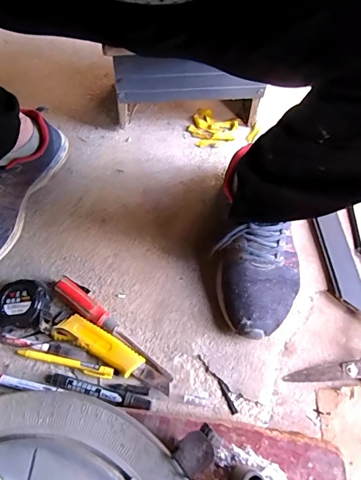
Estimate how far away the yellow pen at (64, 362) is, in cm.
51.2
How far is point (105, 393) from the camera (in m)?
0.48
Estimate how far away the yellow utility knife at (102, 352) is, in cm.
51.6
